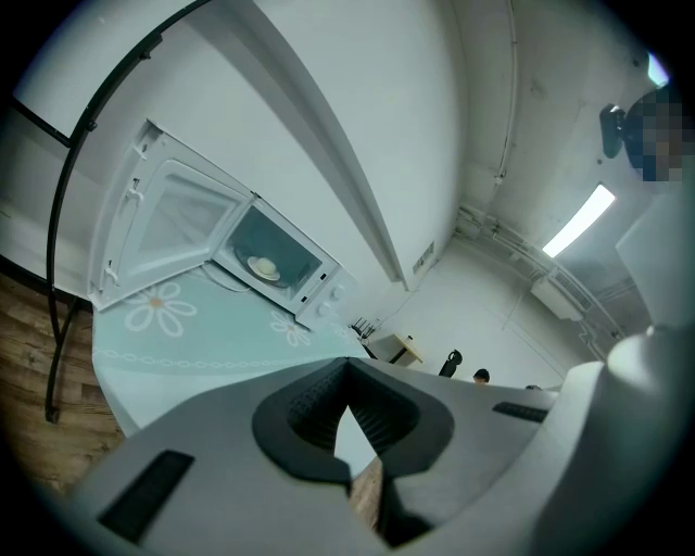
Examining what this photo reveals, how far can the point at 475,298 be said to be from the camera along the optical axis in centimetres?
259.2

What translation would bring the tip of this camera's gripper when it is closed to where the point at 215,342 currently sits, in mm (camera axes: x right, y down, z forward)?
(-257, 69, 136)

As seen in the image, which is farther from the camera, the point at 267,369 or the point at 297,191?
the point at 297,191

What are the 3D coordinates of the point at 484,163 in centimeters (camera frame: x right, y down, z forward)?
(175.1, -146.9, 148.4)

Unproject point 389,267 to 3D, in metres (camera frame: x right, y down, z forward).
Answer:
(0.564, -0.136, 2.224)

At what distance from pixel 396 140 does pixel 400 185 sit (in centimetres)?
34.1

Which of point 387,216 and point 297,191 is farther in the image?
point 387,216

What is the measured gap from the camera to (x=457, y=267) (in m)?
2.972

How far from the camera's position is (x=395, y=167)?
97.4cm

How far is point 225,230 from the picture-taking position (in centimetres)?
38.4

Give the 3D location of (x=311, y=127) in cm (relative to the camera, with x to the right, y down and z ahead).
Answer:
(-18.5, -74.5, 63.5)

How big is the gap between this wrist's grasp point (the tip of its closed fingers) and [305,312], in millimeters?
453

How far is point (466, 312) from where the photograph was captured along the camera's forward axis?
100.80 inches

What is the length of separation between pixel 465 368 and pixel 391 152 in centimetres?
313.7

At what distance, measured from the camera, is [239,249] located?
538mm

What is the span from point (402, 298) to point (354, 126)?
116.77 inches

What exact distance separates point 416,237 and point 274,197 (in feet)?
5.434

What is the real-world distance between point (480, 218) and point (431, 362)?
105.21 inches

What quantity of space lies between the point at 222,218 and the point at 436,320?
3.193 metres

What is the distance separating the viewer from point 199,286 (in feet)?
1.031

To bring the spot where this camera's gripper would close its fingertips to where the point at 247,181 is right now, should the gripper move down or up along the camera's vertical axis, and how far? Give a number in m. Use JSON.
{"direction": "up", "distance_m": 0.496}

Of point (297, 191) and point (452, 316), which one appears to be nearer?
point (297, 191)

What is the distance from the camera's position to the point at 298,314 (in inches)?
21.28

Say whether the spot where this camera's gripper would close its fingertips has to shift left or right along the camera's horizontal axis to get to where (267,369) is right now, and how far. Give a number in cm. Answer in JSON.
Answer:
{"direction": "left", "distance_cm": 17.4}

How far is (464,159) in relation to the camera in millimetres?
1574

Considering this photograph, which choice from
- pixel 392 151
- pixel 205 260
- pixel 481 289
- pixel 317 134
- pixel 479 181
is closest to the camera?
pixel 205 260

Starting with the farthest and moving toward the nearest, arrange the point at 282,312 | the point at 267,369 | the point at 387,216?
the point at 387,216 → the point at 282,312 → the point at 267,369
